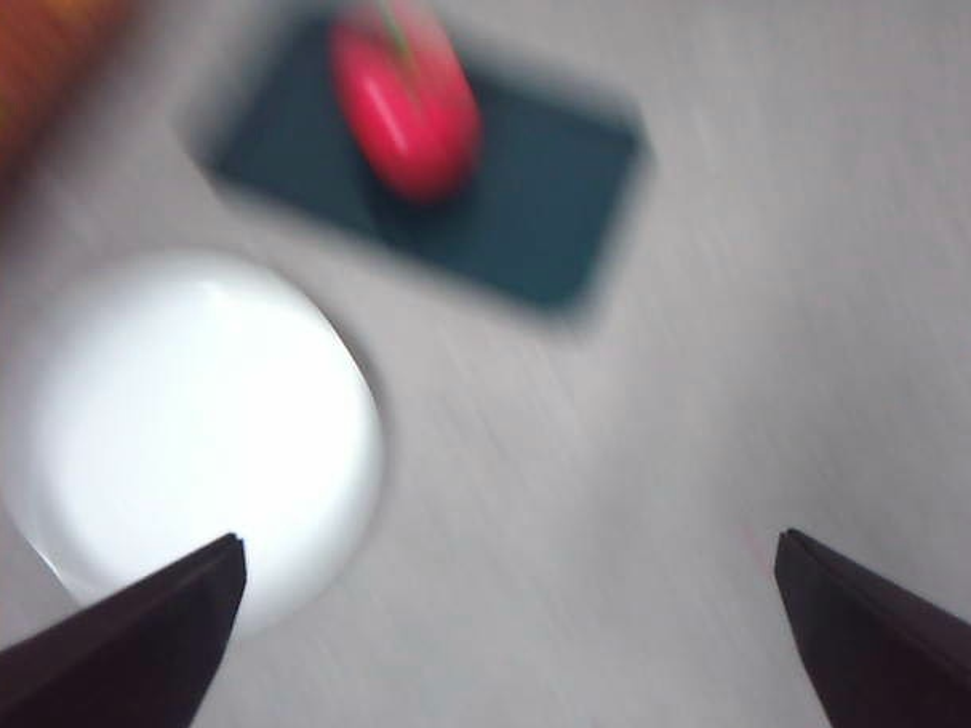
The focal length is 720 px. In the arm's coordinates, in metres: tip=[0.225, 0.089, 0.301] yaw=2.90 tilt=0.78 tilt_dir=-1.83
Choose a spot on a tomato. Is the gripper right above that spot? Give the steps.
Tomato: at (410, 100)
Spot straight below the gripper: (496, 647)
Error right in the picture ≈ -0.053 m
Error up in the picture ≈ 0.282 m
Picture right, in the arm's axes = (cos(yaw), sin(yaw)) = (cos(2.90), sin(2.90)) = (-0.971, 0.239)
Picture up, in the arm's axes = (-sin(yaw), cos(yaw)) = (-0.239, -0.971)
Move = error right * picture right + error up * picture up = -0.053 * (-0.971, 0.239) + 0.282 * (-0.239, -0.971) = (-0.016, -0.286) m
New position = tip + move = (0.225, 0.089) + (-0.016, -0.286) = (0.209, -0.197) m
Distance to move = sqrt((-0.016)^2 + (-0.286)^2) = 0.286 m
Lined up (within 0.02 m)? 0.286 >= 0.02, so no
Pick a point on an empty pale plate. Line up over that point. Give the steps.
Empty pale plate: at (195, 434)
Spot straight below the gripper: (496, 647)
Error right in the picture ≈ -0.168 m
Error up in the picture ≈ 0.109 m
Picture right, in the arm's axes = (cos(yaw), sin(yaw)) = (cos(2.90), sin(2.90)) = (-0.971, 0.239)
Picture up, in the arm's axes = (-sin(yaw), cos(yaw)) = (-0.239, -0.971)
Move = error right * picture right + error up * picture up = -0.168 * (-0.971, 0.239) + 0.109 * (-0.239, -0.971) = (0.137, -0.146) m
New position = tip + move = (0.225, 0.089) + (0.137, -0.146) = (0.362, -0.057) m
Distance to move = sqrt(0.137^2 + (-0.146)^2) = 0.200 m
Lined up before the move (within 0.02 m)? 0.200 >= 0.02, so no
